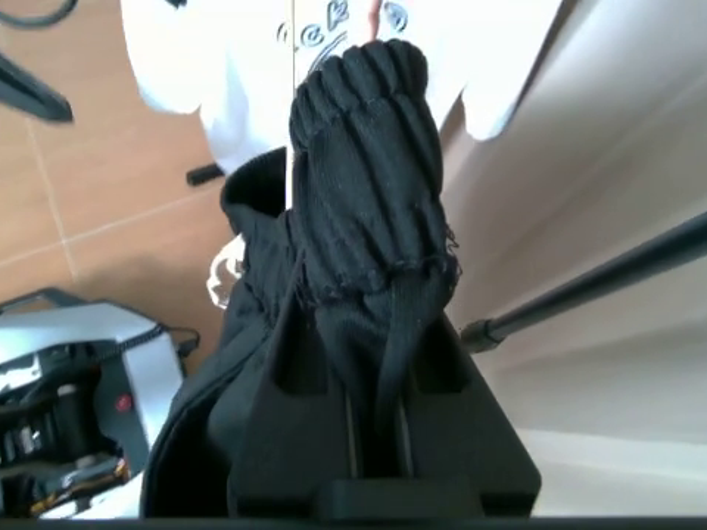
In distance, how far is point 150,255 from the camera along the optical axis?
1235 mm

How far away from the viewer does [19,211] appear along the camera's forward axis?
3.935 ft

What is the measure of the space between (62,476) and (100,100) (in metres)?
1.020

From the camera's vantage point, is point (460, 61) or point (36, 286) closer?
point (460, 61)

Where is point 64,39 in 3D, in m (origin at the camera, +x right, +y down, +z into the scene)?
(-0.881, -0.689, 1.362)

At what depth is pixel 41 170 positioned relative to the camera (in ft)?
4.077

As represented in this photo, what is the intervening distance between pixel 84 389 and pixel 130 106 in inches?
33.20

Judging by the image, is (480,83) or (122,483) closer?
(480,83)

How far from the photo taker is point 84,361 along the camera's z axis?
3.041ft

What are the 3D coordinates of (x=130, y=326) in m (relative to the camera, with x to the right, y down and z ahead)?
(-0.466, 0.128, 0.953)

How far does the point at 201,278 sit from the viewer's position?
124.6 centimetres

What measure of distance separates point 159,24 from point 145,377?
664 millimetres

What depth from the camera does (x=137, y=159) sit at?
51.32 inches

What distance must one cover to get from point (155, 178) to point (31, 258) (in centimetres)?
38.3

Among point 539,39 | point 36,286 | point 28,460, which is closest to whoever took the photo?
point 539,39

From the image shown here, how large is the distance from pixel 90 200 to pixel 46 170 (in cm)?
15.7

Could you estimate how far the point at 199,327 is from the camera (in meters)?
1.202

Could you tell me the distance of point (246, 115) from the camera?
73.4cm

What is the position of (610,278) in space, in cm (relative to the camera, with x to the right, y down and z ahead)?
(16.8, 0.9, 32.8)

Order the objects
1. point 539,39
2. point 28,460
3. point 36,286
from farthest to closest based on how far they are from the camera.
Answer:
point 36,286 → point 28,460 → point 539,39

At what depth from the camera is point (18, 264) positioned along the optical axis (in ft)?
3.807

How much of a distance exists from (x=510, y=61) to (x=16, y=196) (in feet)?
4.164

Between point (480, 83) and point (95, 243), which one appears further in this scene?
point (95, 243)
